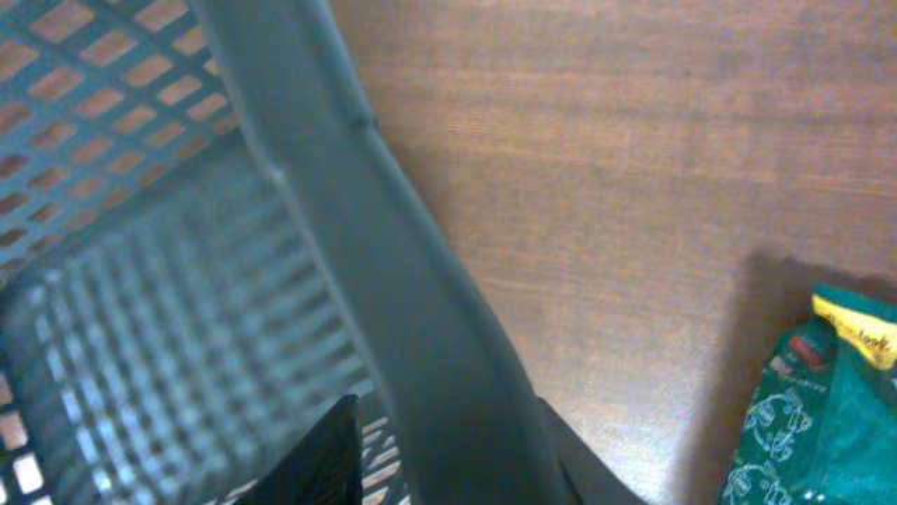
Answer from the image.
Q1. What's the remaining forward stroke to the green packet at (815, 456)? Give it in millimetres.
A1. 100 millimetres.

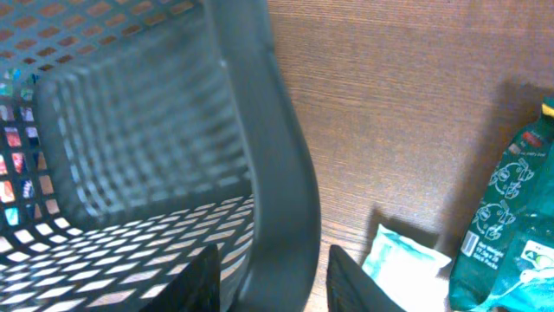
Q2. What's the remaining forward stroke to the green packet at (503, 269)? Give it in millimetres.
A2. 119 millimetres.

